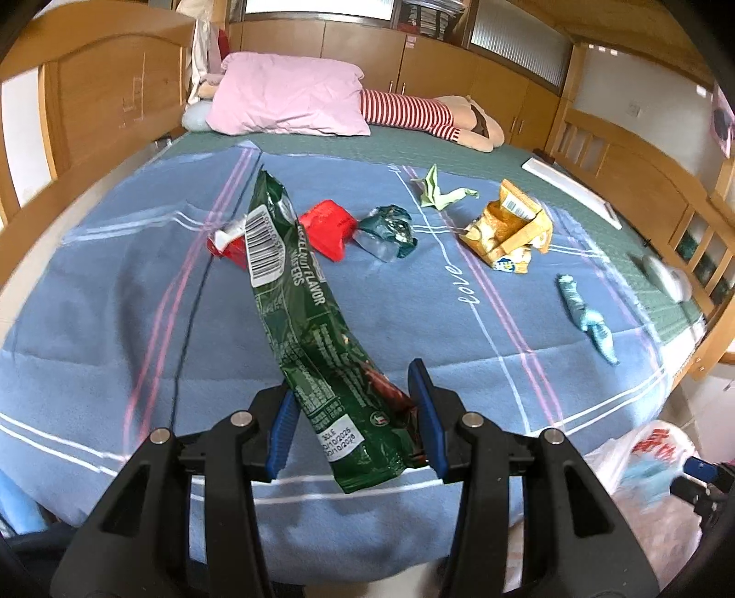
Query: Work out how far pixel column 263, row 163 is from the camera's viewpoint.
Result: I'd estimate 0.496 metres.
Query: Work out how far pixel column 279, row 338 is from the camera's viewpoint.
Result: I'd estimate 0.103 metres.
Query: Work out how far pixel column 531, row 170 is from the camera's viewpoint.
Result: I'd estimate 0.891 metres.
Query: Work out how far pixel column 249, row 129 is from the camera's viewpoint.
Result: I'd estimate 0.657 metres.
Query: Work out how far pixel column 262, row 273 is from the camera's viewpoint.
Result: I'd estimate 0.114 metres.
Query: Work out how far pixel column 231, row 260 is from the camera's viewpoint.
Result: I'd estimate 0.287 metres.
